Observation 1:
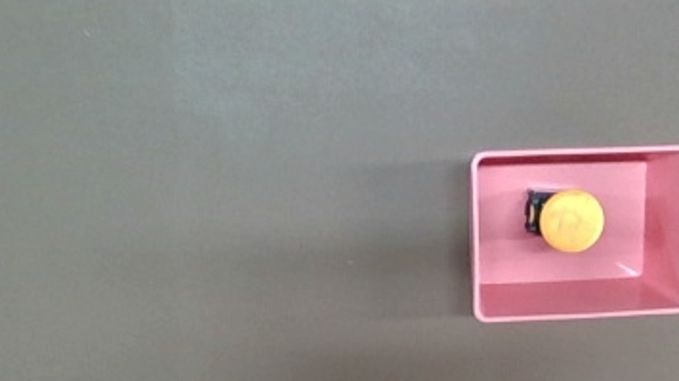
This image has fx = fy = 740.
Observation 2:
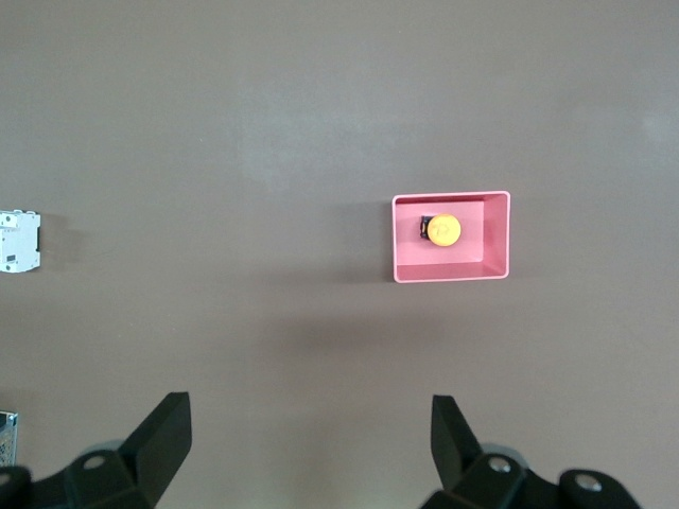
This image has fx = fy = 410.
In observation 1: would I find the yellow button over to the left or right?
Right
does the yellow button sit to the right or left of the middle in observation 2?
Right
